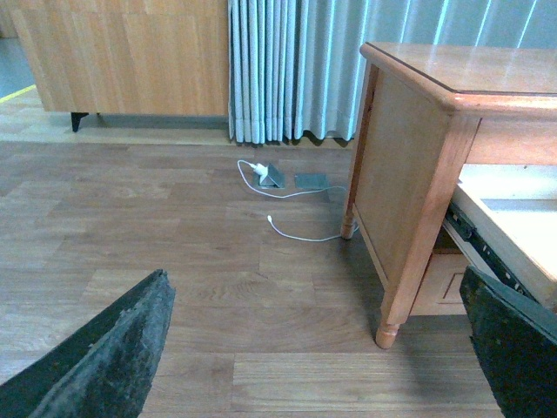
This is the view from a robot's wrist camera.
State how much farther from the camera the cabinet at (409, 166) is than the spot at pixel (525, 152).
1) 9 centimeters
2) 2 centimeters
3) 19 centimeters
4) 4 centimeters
1)
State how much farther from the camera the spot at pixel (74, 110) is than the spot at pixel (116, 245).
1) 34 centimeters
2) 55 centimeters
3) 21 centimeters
2)
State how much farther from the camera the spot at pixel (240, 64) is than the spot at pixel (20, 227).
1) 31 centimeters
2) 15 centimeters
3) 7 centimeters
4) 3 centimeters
1)
